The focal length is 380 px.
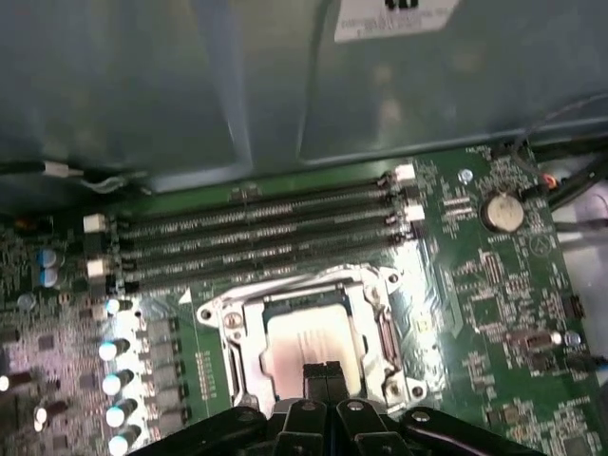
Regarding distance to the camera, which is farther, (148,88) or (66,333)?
(66,333)

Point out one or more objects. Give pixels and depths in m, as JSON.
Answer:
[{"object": "green board", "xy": [494, 313], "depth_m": 0.194}, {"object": "cpu", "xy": [304, 338], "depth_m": 0.176}, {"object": "cover", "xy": [375, 285], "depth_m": 0.186}]

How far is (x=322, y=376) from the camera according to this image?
0.15 meters

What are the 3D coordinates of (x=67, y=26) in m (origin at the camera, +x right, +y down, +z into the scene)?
(-0.050, -0.044, 0.079)

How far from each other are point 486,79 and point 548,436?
17.5 cm

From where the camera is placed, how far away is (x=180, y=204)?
189 mm

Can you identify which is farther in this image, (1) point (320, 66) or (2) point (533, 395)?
(2) point (533, 395)

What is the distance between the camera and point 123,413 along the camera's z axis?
0.539 ft

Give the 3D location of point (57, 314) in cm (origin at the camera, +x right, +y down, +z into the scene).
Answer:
(-11.6, 3.9, 17.7)

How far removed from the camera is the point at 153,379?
0.17 metres

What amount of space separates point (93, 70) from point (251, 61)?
4.0 cm

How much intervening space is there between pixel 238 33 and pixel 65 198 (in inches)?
5.09

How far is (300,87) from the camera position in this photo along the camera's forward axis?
0.12m

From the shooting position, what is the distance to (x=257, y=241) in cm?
18.8

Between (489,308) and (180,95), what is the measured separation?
176 mm

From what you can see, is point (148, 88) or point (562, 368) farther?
point (562, 368)

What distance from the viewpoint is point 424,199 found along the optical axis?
0.657 ft

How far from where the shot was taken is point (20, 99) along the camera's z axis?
3.92 inches
